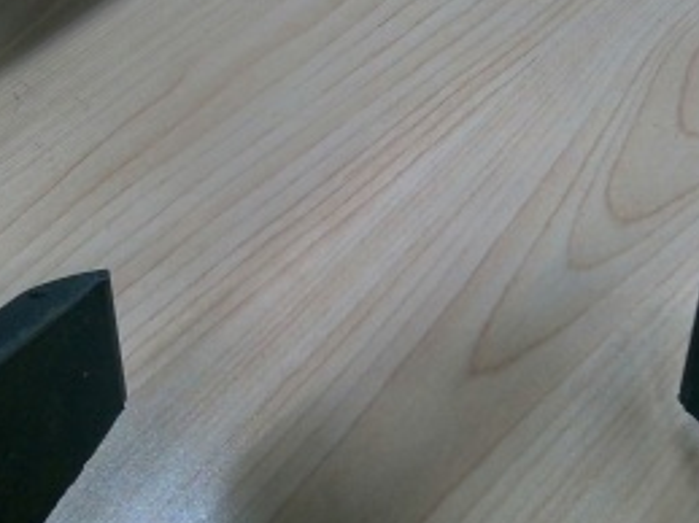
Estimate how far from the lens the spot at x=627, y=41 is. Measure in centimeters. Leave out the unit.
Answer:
26.3
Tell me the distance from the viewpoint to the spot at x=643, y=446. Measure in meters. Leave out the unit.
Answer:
0.168
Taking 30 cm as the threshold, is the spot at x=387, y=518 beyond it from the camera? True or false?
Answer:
False
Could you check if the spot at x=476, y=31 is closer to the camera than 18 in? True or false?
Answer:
True
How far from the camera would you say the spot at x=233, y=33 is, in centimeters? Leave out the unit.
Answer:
32.8
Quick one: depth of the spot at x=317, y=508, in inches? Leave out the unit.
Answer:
6.9
